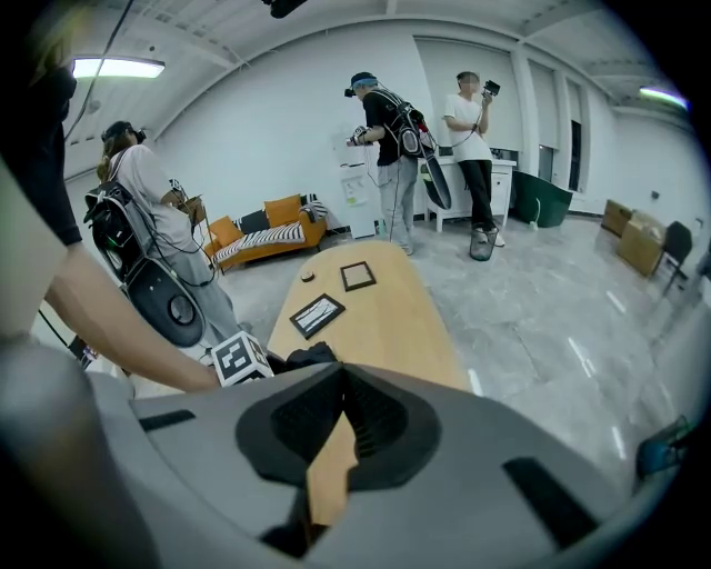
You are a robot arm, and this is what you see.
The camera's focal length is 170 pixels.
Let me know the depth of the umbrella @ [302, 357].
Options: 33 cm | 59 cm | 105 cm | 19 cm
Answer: 33 cm
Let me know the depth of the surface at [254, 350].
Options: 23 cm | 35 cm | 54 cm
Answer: 23 cm
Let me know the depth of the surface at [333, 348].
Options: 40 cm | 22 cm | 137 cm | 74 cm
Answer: 40 cm
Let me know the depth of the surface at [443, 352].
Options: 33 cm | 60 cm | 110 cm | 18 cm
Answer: 33 cm
